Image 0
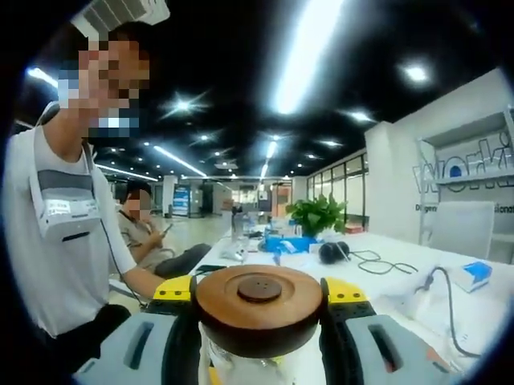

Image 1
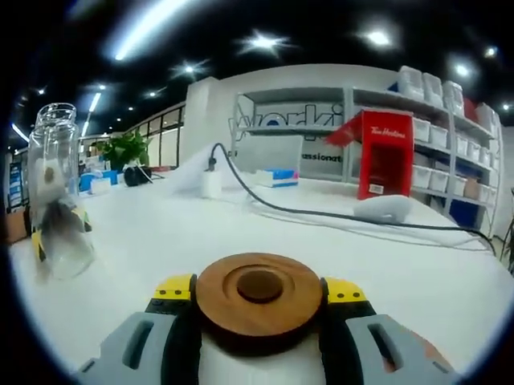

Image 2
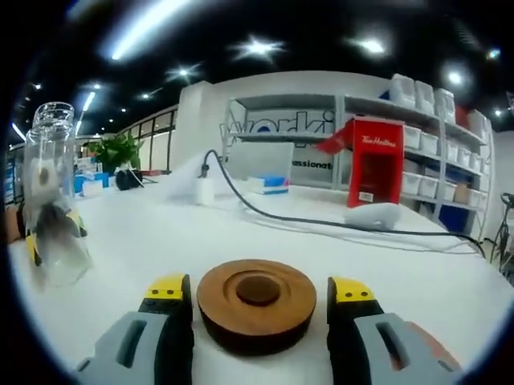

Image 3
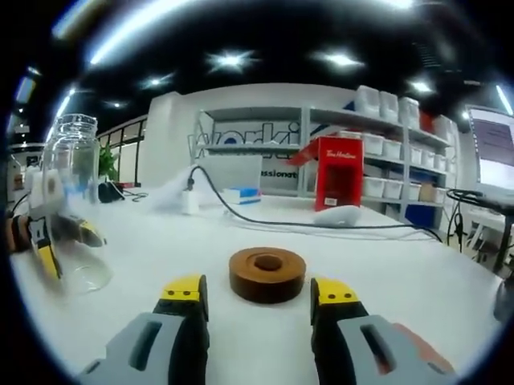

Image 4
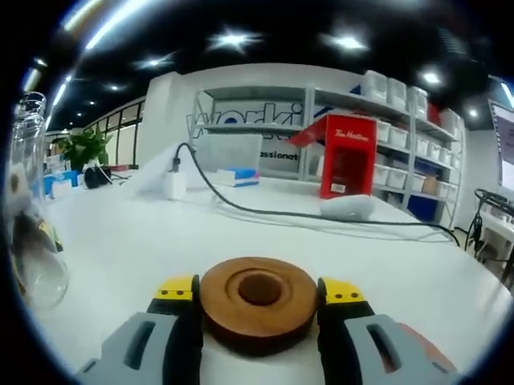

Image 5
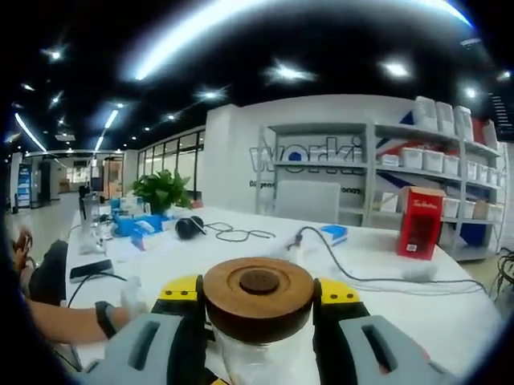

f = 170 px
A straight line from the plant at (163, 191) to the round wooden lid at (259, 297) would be 86 cm long.
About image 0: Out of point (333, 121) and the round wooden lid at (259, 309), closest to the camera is the round wooden lid at (259, 309).
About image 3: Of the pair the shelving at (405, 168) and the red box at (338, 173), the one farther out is the shelving.
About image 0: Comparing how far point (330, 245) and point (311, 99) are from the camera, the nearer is point (330, 245).
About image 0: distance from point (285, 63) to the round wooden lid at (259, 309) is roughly 244 cm
